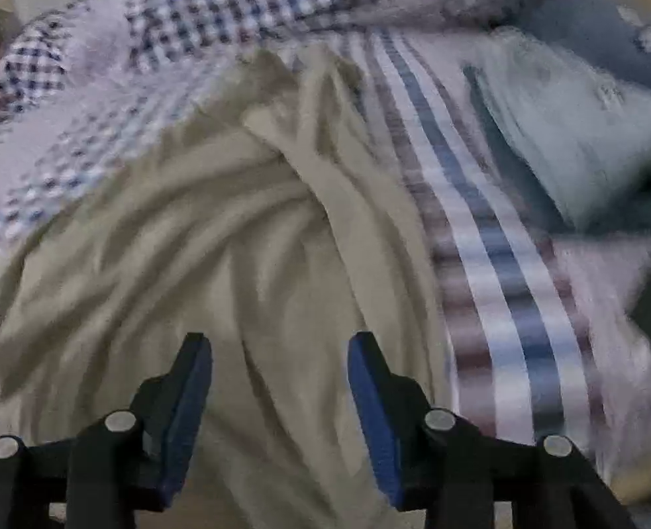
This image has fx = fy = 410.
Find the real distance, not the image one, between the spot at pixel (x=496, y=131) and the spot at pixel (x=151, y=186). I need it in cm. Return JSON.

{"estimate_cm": 38.1}

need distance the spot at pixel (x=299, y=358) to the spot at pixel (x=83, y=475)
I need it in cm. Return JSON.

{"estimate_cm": 22.9}

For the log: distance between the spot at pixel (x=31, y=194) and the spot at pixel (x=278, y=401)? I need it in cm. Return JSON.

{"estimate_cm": 52.8}

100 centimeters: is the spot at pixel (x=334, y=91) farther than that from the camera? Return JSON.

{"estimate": false}

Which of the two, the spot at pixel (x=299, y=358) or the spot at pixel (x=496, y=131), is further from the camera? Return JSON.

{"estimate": "spot at pixel (x=496, y=131)"}

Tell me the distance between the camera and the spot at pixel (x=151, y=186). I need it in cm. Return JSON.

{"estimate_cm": 37.7}

